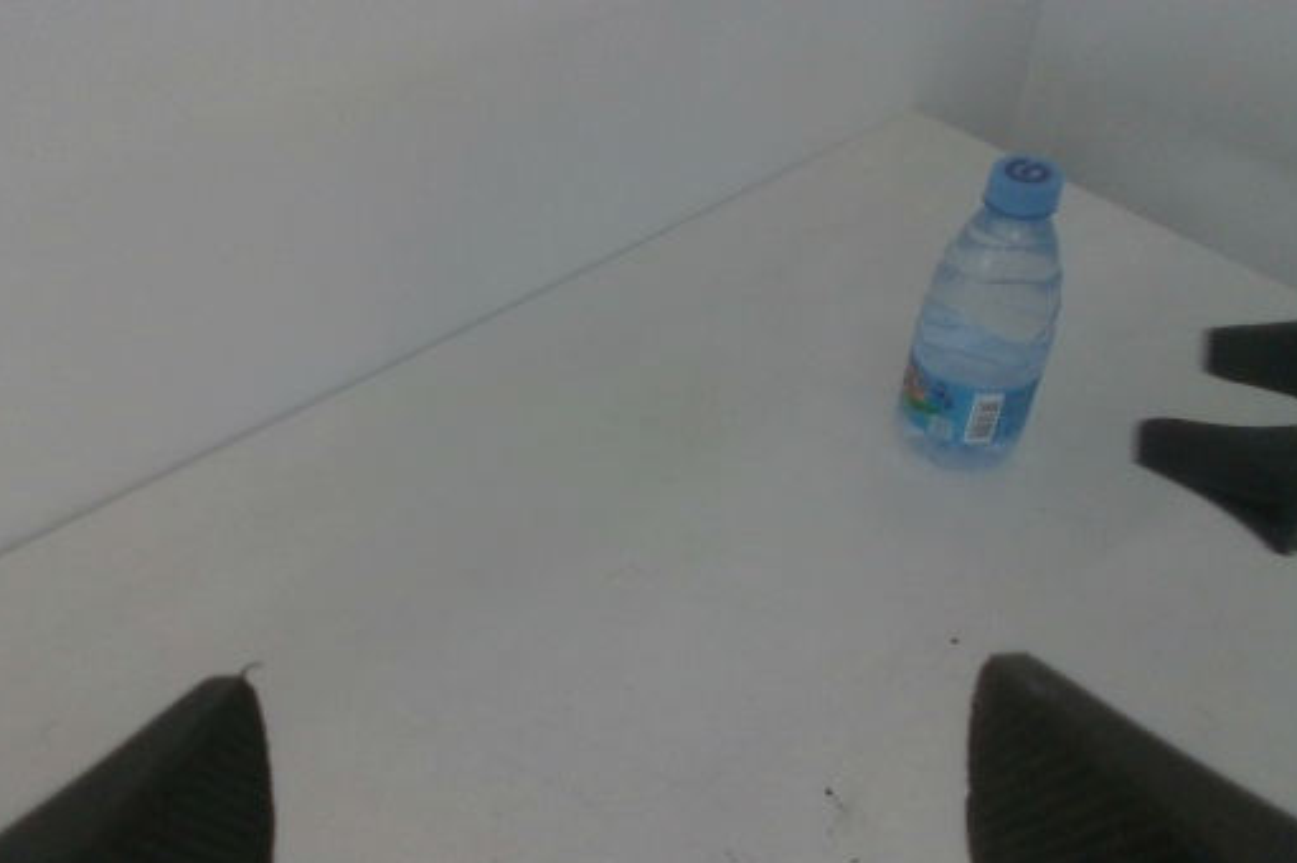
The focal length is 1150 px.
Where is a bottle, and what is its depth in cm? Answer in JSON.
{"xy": [983, 321], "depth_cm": 53.9}
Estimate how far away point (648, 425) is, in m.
0.653
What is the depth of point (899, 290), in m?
0.731
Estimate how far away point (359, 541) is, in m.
0.602
